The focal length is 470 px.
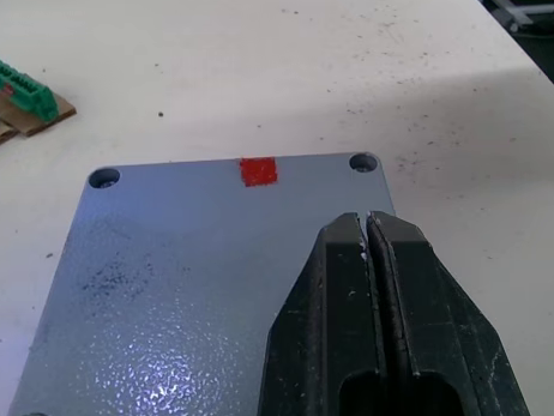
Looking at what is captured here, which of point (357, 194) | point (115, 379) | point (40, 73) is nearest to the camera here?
point (115, 379)

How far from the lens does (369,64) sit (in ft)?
0.86

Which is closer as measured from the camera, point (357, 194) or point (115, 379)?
point (115, 379)

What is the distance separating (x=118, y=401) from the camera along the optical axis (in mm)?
91

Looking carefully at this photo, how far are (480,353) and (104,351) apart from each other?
2.82 inches

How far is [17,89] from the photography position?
22.3cm

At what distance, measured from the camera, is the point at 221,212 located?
4.64 inches

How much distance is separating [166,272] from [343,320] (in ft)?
0.18

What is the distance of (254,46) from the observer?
278mm

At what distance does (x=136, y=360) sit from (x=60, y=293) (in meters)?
0.03

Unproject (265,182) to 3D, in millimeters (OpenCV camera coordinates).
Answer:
(-3, -7, 122)

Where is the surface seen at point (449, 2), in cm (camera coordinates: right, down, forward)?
(12.1, -14.4, 31.6)

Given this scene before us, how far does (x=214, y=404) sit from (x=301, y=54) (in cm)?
22.3

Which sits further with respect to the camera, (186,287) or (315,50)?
(315,50)

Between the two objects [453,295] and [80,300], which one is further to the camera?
[80,300]

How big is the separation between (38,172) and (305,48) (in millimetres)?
157

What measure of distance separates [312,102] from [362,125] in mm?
30

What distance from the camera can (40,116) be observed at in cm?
22.7

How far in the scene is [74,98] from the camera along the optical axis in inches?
9.64

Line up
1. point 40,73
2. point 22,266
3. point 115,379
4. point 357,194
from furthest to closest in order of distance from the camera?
point 40,73 → point 22,266 → point 357,194 → point 115,379

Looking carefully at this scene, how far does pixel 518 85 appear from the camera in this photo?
0.808 ft

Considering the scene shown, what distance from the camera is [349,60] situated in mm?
267

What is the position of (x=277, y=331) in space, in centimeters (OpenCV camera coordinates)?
(0.0, 1.9, 7.3)
